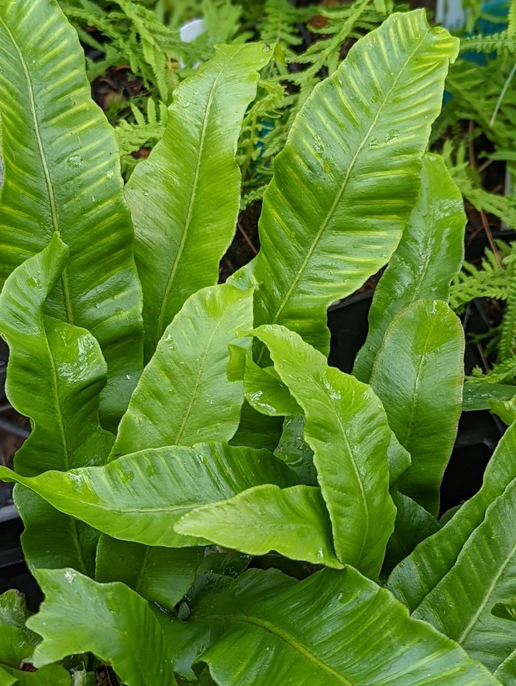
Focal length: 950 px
(1) So how far away from us is the strap-shaped green leaf at (347, 174) in this picture in inches? Return JSON.
Solution: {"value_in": 18.6}
(2) narrower than 1.7 in, the strap-shaped green leaf at (347, 174)? Return JSON.
Solution: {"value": false}
